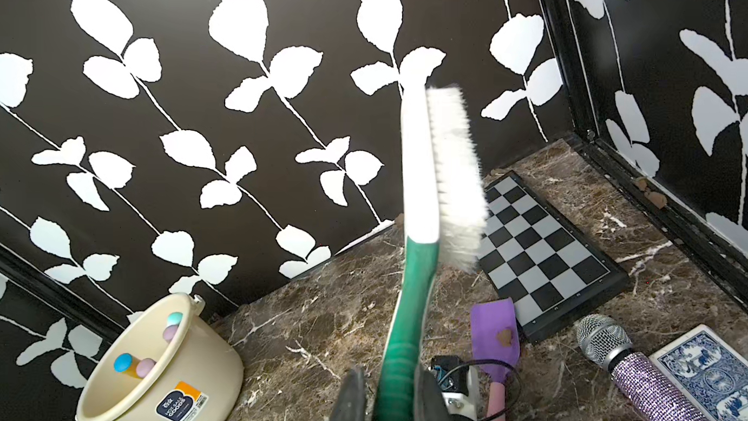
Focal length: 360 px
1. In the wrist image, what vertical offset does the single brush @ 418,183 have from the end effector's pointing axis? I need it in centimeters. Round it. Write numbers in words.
Up: three centimetres.
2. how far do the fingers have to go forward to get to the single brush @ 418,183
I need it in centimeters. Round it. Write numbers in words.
Five centimetres.
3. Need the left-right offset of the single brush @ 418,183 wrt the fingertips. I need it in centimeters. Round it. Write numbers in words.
Right: one centimetre.
